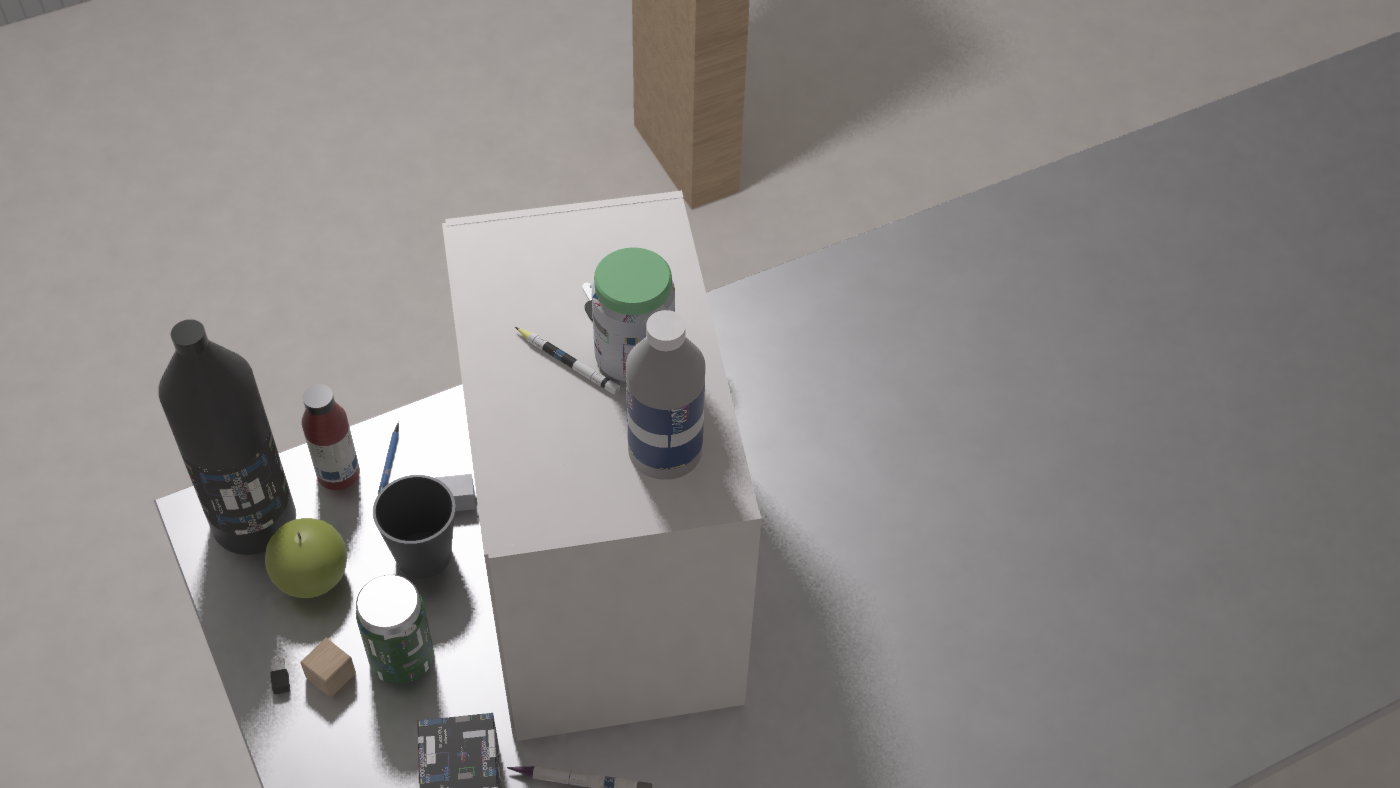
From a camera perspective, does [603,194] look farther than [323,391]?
Yes

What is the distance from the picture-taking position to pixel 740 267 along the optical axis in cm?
316.4

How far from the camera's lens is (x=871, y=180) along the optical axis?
330.5 cm

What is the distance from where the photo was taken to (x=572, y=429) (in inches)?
56.53

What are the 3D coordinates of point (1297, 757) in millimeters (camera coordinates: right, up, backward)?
(581, -353, -1647)

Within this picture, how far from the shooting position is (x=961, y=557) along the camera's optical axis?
5.777ft

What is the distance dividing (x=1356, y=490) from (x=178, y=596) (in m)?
1.80

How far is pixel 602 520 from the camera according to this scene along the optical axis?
54.40 inches

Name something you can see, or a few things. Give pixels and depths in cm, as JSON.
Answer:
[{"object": "pen", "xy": [389, 458], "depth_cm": 181.2}, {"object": "jar", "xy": [627, 303], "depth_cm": 138.2}]

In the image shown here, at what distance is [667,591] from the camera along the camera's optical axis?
1.45 m

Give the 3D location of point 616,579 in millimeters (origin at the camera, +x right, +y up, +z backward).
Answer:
(-70, -156, -1421)

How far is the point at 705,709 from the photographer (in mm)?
1648

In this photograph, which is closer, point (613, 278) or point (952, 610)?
point (613, 278)

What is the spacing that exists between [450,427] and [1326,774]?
152.5cm

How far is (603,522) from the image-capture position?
1381 mm

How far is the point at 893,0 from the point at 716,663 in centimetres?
235.6

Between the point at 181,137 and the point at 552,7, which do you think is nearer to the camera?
the point at 181,137

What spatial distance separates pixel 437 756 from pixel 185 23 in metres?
2.43
